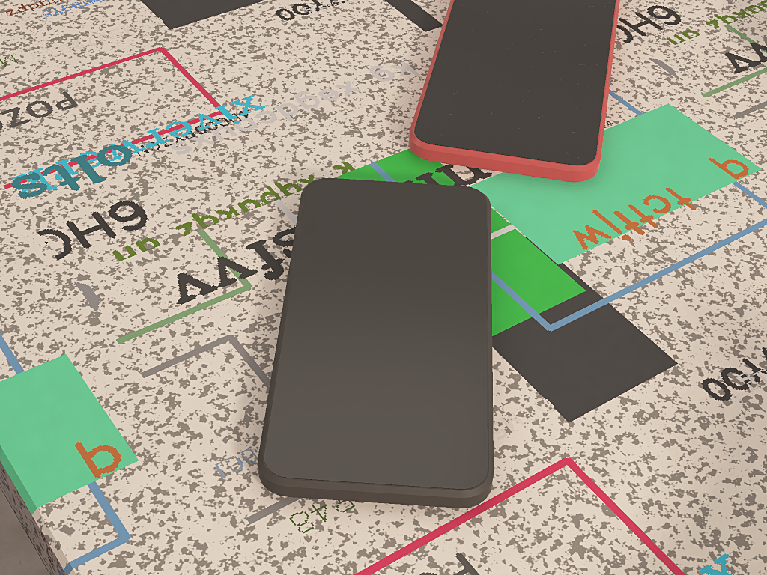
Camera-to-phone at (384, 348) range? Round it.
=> 42 cm.
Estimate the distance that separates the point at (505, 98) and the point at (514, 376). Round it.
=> 15 cm.
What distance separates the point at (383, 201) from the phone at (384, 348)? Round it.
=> 8 cm.
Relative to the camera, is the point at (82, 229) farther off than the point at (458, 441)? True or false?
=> True.
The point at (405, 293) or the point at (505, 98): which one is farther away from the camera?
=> The point at (505, 98).
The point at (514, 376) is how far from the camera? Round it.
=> 42 cm.
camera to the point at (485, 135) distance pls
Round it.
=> 50 cm.
